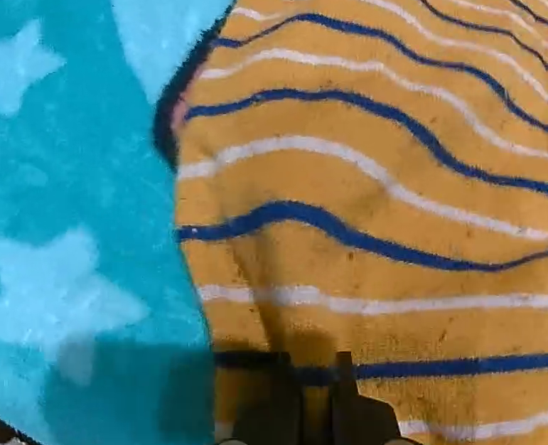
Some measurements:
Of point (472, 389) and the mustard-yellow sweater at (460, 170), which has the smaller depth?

Point (472, 389).

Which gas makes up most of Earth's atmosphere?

Nitrogen

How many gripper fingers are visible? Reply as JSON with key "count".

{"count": 2}

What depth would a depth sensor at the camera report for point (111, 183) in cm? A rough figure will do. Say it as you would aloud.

Fourteen centimetres.

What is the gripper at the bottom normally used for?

It is used for grasping and picking up objects.

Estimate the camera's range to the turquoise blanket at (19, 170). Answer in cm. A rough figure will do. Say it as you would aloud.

Fourteen centimetres.

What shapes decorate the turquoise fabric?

It is decorated with lighter blue star shapes.

